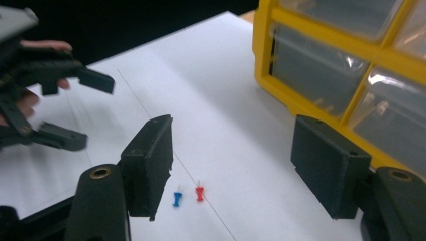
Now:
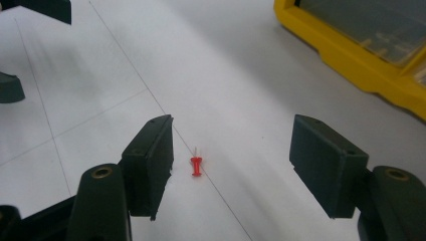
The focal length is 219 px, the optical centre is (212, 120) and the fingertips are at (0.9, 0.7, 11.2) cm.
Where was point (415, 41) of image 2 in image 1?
[347, 102]
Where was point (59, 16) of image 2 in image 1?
[103, 88]
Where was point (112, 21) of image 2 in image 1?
[135, 85]
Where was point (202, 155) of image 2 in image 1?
[204, 186]
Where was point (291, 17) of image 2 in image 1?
[267, 83]
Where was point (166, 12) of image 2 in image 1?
[175, 77]
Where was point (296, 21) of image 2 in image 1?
[270, 86]
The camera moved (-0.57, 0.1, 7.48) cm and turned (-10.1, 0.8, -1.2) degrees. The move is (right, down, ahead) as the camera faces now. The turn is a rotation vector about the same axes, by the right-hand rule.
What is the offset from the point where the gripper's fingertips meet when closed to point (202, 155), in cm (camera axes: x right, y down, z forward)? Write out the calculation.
Match in image 1: (204, 186)
Lens distortion: small
With the camera's turn undone = (204, 186) rotated by (10.1, -0.8, 1.2) degrees = (200, 145)
Disparity in y = 145 − 155 = -10 px
Pixels from centre = 145 − 120 = 25 px
Depth = (focal length × move down − pixels from centre × move ahead) / disparity = (219 × 0.1 − 25 × 7.48) / (-10) = (21.9 − 187) / (-10) = -165.1 / (-10) = 16.5 cm
Right of the camera = (x − centre x) × depth / focal length = (202 − 212) × 16.5 / 219 = -0.8 cm
Down from the camera = (y − centre y) × depth / focal length = (155 − 120) × 16.5 / 219 = 2.6 cm
From the fingertips = (right, down, depth) − fingertips = (-0.8, 2.6, 16.5) − (0.9, 0.7, 11.2) = (-1.7, 1.9, 5.3) cm
Is that point where the fingertips would close? no
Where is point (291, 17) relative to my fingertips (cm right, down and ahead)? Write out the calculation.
Match in image 1: (267, 83)
Lens distortion: small
With the camera's turn undone = (267, 83) rotated by (10.1, -0.8, 1.2) degrees = (267, 43)
Disparity in y = 43 − 17 = 26 px
Pixels from centre = 43 − 120 = -77 px
Depth = (focal length × move down − pixels from centre × move ahead) / disparity = (219 × 0.1 − (-77) × 7.48) / 26 = (21.9 − (-575.96)) / 26 = 597.86 / 26 = 23.0 cm
Right of the camera = (x − centre x) × depth / focal length = (291 − 212) × 23.0 / 219 = 8.3 cm
Down from the camera = (y − centre y) × depth / focal length = (17 − 120) × 23.0 / 219 = -10.8 cm
From the fingertips = (right, down, depth) − fingertips = (8.3, -10.8, 23.0) − (0.9, 0.7, 11.2) = (7.4, -11.5, 11.8) cm
Is that point where the fingertips would close? no
